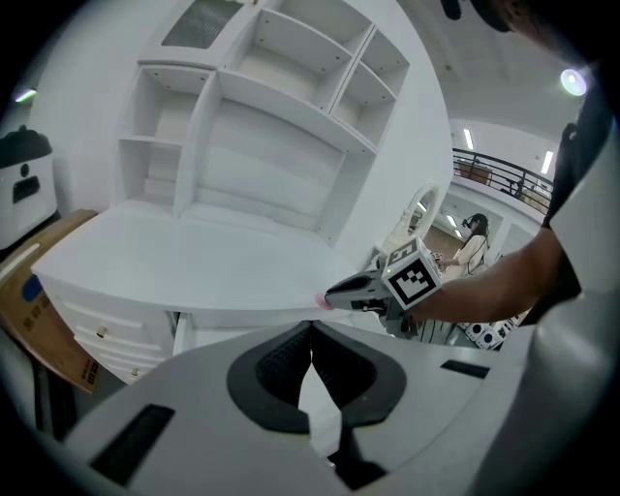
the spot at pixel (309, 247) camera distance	26 in
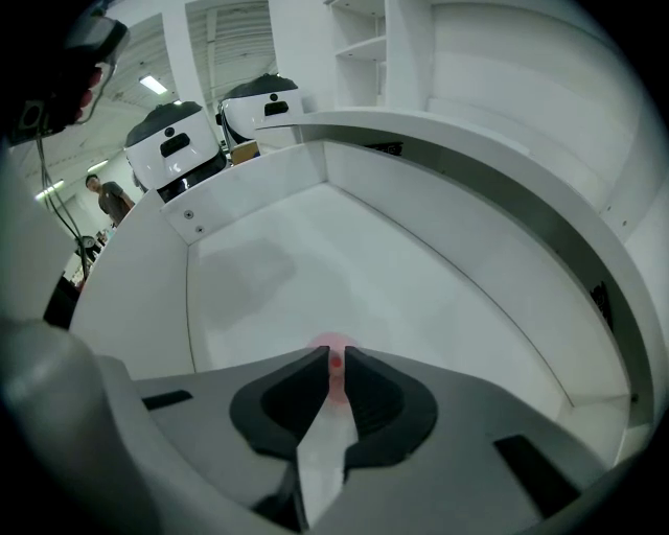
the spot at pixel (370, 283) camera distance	6 in
